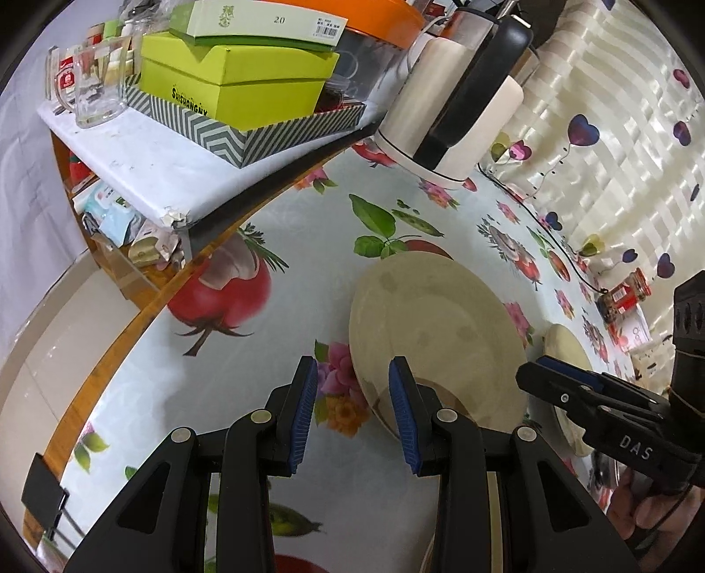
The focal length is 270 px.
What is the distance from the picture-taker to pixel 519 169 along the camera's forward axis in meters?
0.42

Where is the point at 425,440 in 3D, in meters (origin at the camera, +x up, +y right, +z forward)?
(-0.043, 0.022, 0.070)

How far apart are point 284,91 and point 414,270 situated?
222 mm

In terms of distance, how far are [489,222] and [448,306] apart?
0.20 m

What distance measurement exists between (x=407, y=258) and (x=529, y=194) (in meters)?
0.46

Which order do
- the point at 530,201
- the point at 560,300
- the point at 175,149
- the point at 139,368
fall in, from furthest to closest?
the point at 530,201, the point at 560,300, the point at 175,149, the point at 139,368

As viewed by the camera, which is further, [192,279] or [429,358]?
[429,358]

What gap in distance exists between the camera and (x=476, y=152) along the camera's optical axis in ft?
0.93

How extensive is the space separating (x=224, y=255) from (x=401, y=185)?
8.00 inches

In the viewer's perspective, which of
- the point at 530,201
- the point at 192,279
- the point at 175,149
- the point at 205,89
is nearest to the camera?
the point at 192,279

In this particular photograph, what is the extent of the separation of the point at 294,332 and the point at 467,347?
11.9cm

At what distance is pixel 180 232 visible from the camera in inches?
6.85

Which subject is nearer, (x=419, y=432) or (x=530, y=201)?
(x=419, y=432)

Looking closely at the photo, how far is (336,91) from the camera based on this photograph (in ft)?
0.93

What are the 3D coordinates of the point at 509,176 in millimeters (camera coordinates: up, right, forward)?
(246, 326, 447)

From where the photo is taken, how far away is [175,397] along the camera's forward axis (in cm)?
10.4

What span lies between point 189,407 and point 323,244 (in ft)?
0.44

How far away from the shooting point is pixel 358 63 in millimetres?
317

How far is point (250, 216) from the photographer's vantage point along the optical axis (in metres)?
0.17

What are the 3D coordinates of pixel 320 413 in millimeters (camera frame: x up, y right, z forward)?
(-60, -15, 129)

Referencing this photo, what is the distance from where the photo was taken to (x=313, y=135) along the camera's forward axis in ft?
0.87

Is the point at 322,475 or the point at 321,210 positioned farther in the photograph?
the point at 321,210

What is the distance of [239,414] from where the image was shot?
114mm
